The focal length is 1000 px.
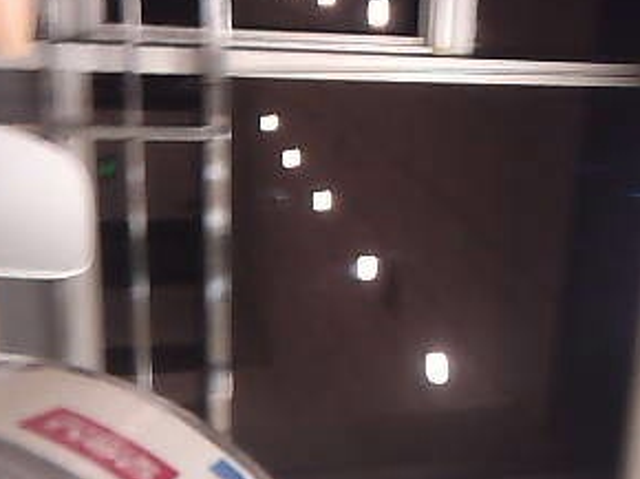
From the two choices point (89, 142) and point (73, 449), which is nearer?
point (73, 449)

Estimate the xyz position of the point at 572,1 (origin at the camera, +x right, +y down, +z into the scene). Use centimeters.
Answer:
(76.3, -72.2, 301.8)

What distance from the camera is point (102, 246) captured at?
2.997 meters

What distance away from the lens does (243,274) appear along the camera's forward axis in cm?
309.0

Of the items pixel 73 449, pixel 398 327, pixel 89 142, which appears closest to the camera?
pixel 73 449

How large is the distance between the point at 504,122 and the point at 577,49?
31.7cm

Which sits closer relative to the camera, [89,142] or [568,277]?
[89,142]

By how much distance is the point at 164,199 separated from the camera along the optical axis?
298.4 centimetres

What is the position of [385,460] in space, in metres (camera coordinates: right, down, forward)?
(0.217, 0.745, 3.352)

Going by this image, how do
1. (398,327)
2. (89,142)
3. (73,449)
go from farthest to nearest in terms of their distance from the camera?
1. (398,327)
2. (89,142)
3. (73,449)

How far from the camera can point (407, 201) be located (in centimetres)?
309.9

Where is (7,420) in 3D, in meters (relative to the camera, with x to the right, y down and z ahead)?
(-0.030, 0.017, 0.100)

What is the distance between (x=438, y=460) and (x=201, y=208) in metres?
1.185

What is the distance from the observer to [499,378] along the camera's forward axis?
10.927 feet

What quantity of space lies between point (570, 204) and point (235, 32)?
3.846 feet

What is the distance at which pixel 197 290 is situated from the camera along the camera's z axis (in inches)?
121.24

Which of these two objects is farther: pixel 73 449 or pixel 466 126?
pixel 466 126

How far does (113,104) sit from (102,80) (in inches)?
2.76

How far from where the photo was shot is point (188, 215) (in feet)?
9.869

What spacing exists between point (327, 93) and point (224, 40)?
33.3cm

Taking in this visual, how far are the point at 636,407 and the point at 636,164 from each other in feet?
2.528

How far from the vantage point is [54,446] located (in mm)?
98

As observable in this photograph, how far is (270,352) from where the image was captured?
10.421 feet
